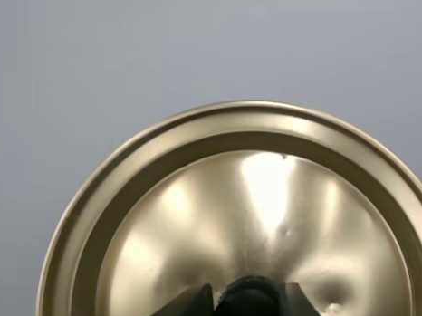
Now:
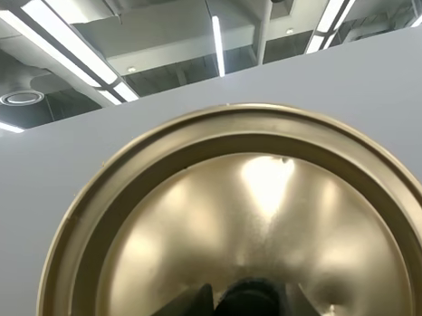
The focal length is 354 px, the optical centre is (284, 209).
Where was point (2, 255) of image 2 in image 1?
out of view
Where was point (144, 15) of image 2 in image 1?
out of view
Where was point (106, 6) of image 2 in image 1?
out of view
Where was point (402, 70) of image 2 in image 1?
out of view
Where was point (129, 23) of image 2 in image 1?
out of view
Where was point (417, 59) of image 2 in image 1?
out of view
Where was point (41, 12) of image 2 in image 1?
out of view
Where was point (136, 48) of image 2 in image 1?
out of view
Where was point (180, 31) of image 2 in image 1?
out of view
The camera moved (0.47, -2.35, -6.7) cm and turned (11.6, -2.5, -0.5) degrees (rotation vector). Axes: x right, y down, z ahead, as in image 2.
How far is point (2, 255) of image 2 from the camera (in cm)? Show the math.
Match in image 1: out of view, so can't triangulate
Estimated depth ~ 37.4 cm
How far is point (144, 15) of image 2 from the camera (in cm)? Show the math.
Match in image 1: out of view, so can't triangulate
Estimated depth ~ 248.9 cm
